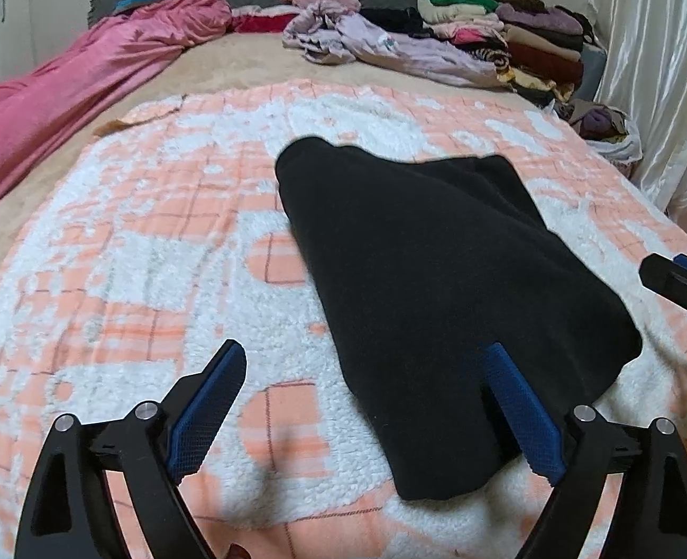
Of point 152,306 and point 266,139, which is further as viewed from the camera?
point 266,139

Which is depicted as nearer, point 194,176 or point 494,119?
point 194,176

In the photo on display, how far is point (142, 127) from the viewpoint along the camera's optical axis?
0.384 metres

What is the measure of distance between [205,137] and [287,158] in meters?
0.200

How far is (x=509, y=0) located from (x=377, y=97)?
5.111ft

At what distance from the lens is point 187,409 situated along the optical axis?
0.071m

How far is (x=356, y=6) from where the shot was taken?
117.0cm

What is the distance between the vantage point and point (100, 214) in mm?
248

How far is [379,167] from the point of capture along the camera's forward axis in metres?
0.217

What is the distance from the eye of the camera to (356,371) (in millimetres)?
149

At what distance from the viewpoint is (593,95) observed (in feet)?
3.929

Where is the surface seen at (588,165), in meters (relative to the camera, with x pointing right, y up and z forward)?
(0.435, 0.196, 0.432)

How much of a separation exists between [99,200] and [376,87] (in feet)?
1.649

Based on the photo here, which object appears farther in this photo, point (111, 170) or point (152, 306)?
point (111, 170)

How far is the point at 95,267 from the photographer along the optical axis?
8.21 inches

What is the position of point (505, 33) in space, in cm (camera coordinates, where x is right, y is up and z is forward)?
(80.2, 123.6, 113.9)

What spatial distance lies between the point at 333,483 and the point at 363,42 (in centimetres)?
92.0

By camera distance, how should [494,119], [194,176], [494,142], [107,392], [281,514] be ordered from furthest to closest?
[494,119], [494,142], [194,176], [107,392], [281,514]

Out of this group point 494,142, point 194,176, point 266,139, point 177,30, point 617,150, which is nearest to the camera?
point 194,176

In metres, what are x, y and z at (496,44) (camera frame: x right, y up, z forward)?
(0.738, 1.146, 1.159)

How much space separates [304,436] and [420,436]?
2.52 inches

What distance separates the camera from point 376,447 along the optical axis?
15.2cm

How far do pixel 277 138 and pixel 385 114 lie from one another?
0.583 feet
